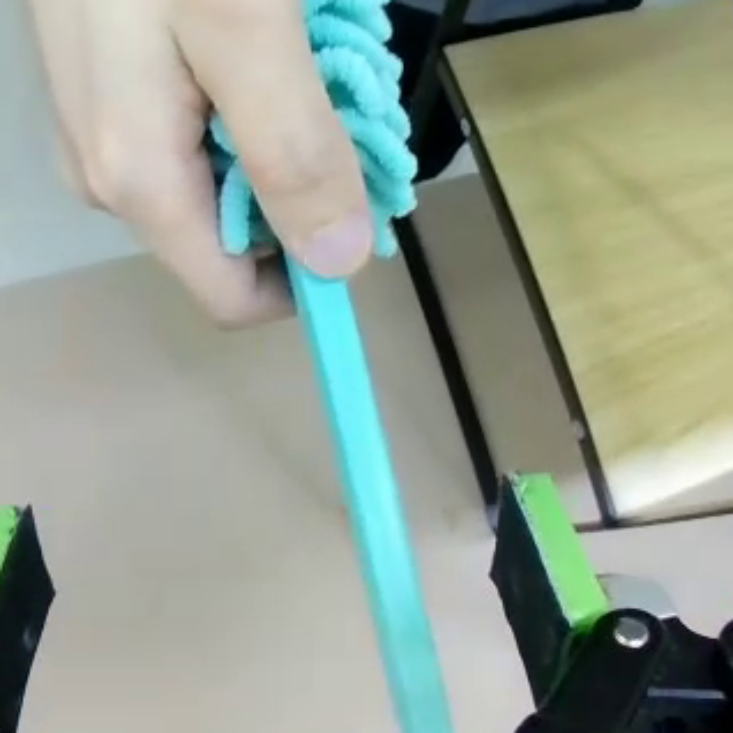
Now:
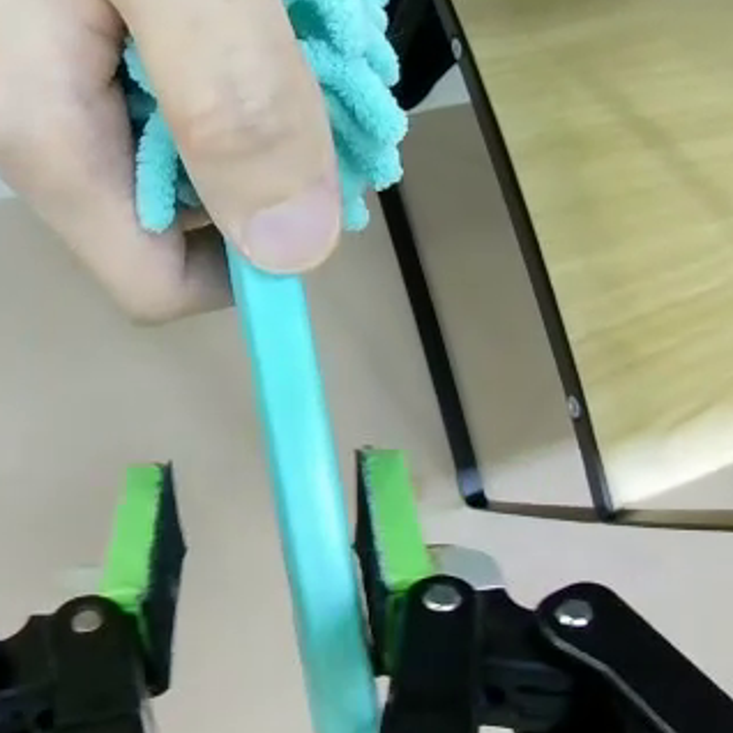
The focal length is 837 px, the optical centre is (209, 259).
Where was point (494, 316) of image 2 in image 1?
[514, 363]
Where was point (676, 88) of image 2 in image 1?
[659, 149]
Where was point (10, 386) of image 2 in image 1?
[78, 439]
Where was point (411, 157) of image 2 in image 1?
[433, 223]
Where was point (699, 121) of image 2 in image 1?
[680, 176]
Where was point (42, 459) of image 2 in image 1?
[109, 505]
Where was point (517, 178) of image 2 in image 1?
[521, 236]
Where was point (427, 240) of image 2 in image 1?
[451, 297]
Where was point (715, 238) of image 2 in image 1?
[698, 277]
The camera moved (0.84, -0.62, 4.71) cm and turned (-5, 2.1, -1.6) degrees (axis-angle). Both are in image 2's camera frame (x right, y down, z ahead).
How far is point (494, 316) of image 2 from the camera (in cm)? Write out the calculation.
Same point in image 1: (514, 363)
Lens distortion: too large to triangulate
Depth ≈ 41.1 cm
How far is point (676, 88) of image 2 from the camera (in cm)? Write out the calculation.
Same point in image 1: (659, 149)
Lens distortion: too large to triangulate
Depth ≈ 26.6 cm
